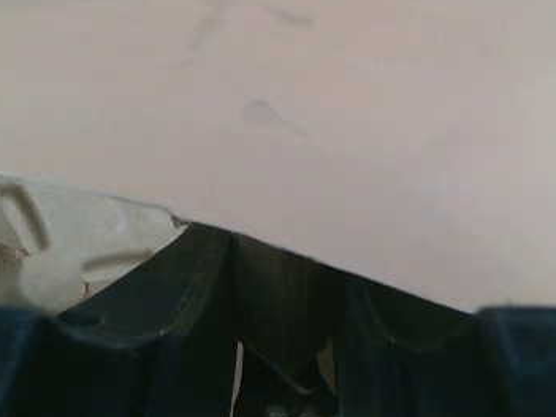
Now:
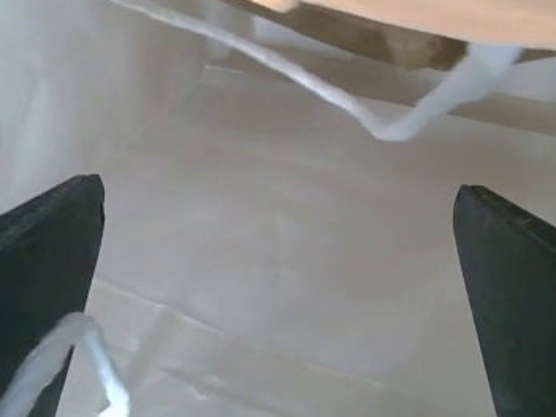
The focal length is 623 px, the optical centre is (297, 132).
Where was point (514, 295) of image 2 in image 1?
on the gripper
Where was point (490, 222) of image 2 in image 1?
on the gripper
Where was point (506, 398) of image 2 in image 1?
on the gripper
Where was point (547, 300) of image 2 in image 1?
on the gripper
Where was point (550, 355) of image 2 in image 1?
on the gripper
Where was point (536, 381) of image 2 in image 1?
on the gripper
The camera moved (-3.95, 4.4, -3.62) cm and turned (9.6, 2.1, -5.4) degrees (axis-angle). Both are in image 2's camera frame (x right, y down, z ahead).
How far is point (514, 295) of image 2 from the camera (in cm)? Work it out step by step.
Same point in image 1: it moves with the camera, so can't triangulate
Estimated depth ≈ 11.6 cm
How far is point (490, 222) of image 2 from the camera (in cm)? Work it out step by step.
Same point in image 1: it moves with the camera, so can't triangulate
Estimated depth ≈ 13.0 cm
